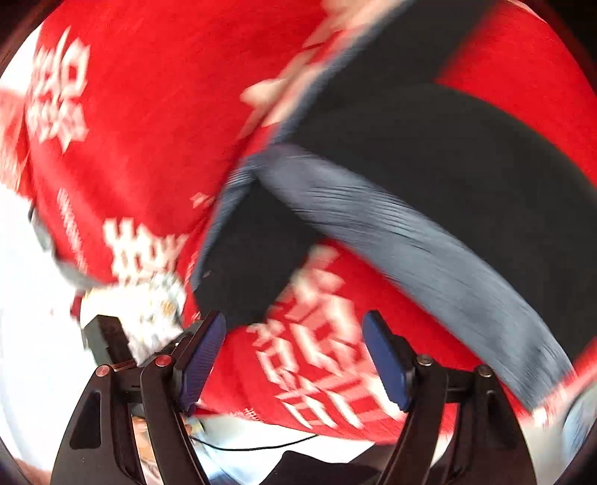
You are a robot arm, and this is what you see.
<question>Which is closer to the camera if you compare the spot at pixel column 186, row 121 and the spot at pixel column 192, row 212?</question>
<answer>The spot at pixel column 186, row 121.</answer>
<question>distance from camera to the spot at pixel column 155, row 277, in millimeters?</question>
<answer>705 millimeters.</answer>
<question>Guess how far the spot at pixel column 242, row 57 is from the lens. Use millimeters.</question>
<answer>242 millimeters.</answer>
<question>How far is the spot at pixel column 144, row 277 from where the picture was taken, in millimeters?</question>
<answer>702 millimeters.</answer>
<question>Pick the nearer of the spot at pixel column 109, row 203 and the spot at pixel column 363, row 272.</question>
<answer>The spot at pixel column 363, row 272.</answer>
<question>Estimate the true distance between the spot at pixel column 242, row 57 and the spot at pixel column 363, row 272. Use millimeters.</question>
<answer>340 millimeters.</answer>
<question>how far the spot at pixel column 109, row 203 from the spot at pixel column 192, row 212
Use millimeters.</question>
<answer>244 millimeters.</answer>
